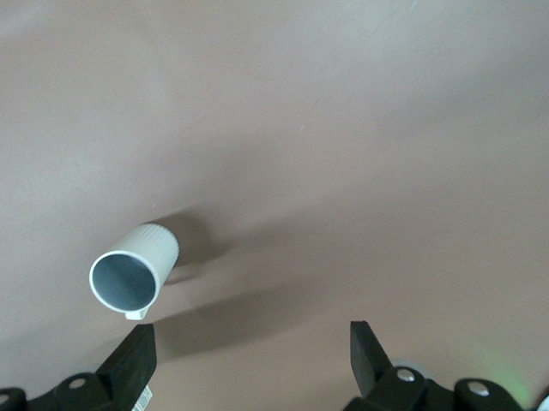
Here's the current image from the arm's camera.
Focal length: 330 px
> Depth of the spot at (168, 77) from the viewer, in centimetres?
40.2 centimetres
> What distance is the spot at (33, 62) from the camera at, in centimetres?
39.6 centimetres
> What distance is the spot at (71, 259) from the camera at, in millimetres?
479 millimetres
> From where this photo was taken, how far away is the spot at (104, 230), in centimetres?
46.5 centimetres
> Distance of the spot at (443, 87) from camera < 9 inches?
no
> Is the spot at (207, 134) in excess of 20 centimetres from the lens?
yes
